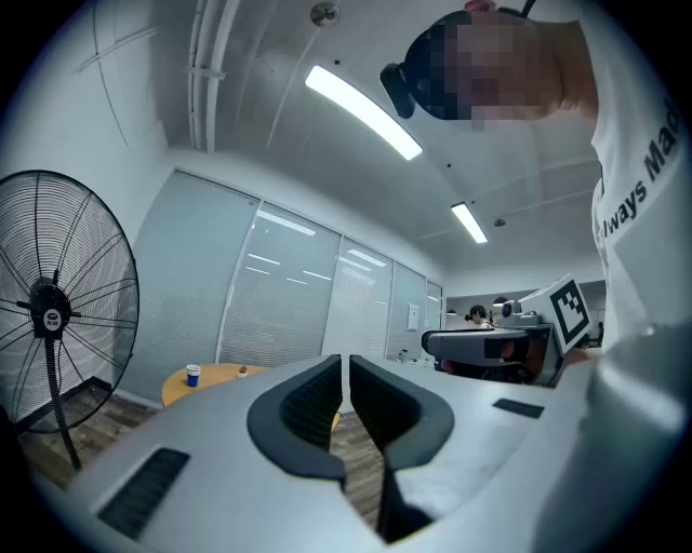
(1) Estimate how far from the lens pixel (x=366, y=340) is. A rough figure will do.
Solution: 227 centimetres
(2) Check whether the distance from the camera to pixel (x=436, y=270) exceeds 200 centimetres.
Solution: Yes
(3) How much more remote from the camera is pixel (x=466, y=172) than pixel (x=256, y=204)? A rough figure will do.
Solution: 48 centimetres
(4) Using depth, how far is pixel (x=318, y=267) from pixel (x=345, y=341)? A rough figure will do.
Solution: 104 centimetres
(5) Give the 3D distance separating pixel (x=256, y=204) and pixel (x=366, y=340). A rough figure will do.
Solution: 229 centimetres
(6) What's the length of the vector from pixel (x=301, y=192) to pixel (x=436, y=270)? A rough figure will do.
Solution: 358 centimetres
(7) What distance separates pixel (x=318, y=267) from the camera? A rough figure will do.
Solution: 201 centimetres
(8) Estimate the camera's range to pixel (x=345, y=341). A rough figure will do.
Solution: 207 centimetres
